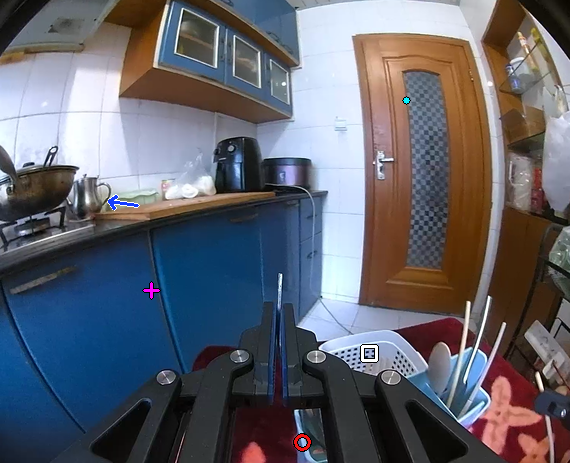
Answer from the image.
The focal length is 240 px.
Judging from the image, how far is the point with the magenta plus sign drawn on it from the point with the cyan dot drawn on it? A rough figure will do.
1598 mm.

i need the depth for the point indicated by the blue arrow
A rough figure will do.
721 mm.

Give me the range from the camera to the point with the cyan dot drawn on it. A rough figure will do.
1177 mm.

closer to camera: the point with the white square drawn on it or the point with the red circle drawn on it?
The point with the red circle drawn on it.

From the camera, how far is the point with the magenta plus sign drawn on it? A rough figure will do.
497 mm.

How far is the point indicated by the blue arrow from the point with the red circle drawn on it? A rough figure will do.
948 mm.

